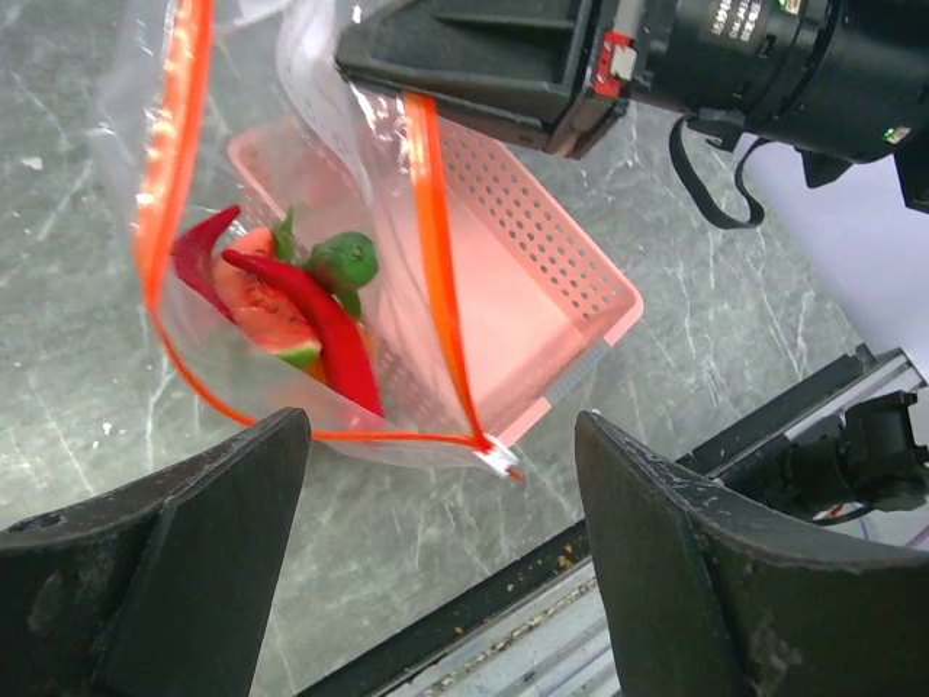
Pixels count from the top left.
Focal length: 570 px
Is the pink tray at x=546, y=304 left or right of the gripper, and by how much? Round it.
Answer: Right: 7 centimetres
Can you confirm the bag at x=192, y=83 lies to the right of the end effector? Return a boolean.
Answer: False
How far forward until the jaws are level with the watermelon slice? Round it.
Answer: 13 centimetres
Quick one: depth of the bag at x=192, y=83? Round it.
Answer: 16 centimetres
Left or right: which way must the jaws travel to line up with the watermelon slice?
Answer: Left
